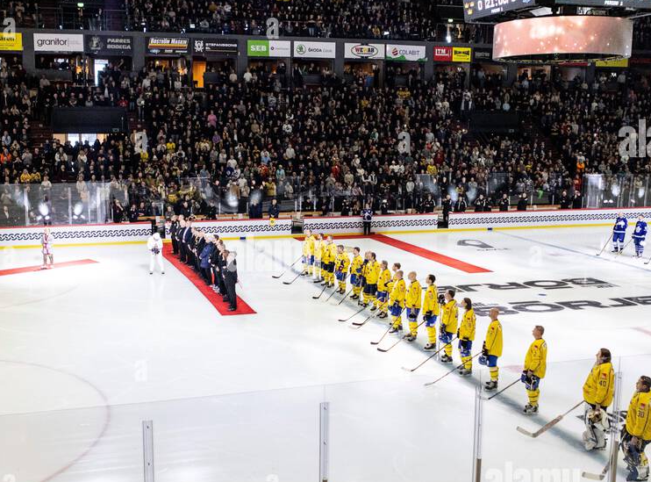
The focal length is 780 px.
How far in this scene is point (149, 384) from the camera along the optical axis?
11291mm

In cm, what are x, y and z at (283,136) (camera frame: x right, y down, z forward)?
(-174, -425, 3248)

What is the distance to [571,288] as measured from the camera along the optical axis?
1924 centimetres

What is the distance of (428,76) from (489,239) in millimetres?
12650

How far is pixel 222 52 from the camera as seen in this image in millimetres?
34090

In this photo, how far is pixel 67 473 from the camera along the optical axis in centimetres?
558

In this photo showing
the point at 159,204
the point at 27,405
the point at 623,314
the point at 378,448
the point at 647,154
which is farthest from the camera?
the point at 647,154

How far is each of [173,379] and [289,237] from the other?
16.3 meters

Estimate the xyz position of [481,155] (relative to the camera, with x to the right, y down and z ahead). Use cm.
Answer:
(660, -358, 3434)

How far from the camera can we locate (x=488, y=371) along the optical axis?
11.3 meters

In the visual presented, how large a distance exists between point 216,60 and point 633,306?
26.6 m

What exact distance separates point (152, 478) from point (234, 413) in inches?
38.7

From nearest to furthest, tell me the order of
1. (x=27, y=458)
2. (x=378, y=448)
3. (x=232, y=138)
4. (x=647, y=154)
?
1. (x=27, y=458)
2. (x=378, y=448)
3. (x=232, y=138)
4. (x=647, y=154)

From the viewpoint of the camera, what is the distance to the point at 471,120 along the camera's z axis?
121ft

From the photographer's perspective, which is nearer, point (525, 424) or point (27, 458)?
point (27, 458)

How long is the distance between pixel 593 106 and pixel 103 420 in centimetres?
3759

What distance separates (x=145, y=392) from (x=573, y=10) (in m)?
10.9

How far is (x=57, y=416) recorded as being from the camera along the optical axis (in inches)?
228

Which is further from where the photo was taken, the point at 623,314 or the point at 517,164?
the point at 517,164

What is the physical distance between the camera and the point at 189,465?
6.14 metres

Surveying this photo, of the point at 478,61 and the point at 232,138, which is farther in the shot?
the point at 478,61

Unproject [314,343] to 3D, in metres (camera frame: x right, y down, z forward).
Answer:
(-0.20, 1.82, 13.82)

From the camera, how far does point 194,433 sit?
19.9 feet
